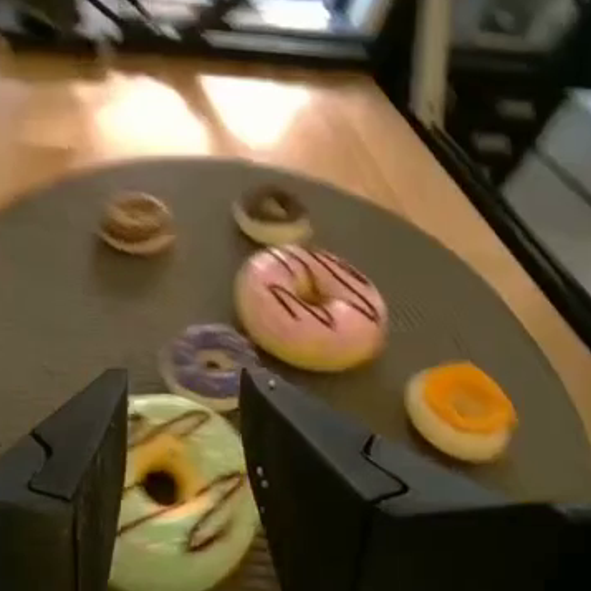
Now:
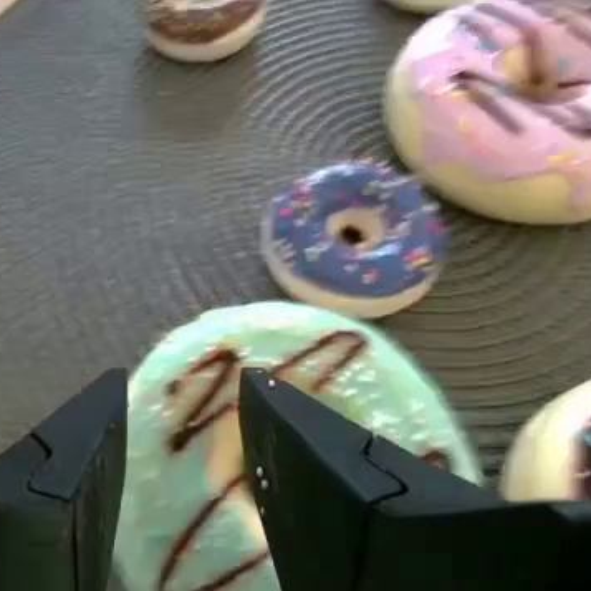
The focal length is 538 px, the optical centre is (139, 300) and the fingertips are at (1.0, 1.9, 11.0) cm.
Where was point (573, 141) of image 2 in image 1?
[323, 328]
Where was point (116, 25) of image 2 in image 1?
[81, 224]
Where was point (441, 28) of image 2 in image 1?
[262, 258]
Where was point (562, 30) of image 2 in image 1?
[323, 268]
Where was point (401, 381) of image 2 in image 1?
[225, 438]
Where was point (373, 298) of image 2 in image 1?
[220, 399]
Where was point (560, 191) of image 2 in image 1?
[318, 353]
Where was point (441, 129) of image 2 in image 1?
[261, 312]
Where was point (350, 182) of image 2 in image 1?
[213, 335]
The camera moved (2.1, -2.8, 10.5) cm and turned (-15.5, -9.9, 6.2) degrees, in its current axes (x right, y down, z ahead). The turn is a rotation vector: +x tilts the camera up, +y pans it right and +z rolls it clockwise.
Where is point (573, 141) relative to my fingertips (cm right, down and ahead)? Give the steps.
Same point in image 1: (323, 328)
Lens distortion: small
Without the rotation = (323, 328) rotated by (15.5, 9.9, -6.2) degrees = (436, 149)
Disparity in x = 436 - 573 = -137 px
Pixels from centre = 436 - 139 = 297 px
Depth = (focal length × move right - pixels from centre × move ahead) / disparity = (538 × 2.1 - 297 × 10.5) / (-137) = (1129.8 - 3118.5) / (-137) = -1988.7 / (-137) = 14.5 cm
Right of the camera ≈ 11.9 cm
Down from the camera ≈ -4.3 cm
Offset = (right, down, depth) - fingertips = (11.9, -4.3, 14.5) - (1.0, 1.9, 11.0) = (10.9, -6.2, 3.5) cm
Between the fingers? no
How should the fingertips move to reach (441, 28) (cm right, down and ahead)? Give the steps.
Same point in image 1: (262, 258)
Lens distortion: small
Without the rotation = (262, 258) rotated by (15.5, 9.9, -6.2) degrees = (363, 77)
Disparity in x = 363 - 441 = -78 px
Pixels from centre = 363 - 139 = 224 px
Depth = (focal length × move right - pixels from centre × move ahead) / disparity = (538 × 2.1 - 224 × 10.5) / (-78) = (1129.8 - 2352) / (-78) = -1222.2 / (-78) = 15.7 cm
Right of the camera ≈ 9.0 cm
Down from the camera ≈ -8.1 cm
Offset = (right, down, depth) - fingertips = (9.0, -8.1, 15.7) - (1.0, 1.9, 11.0) = (8.0, -10.0, 4.7) cm
Between the fingers? no
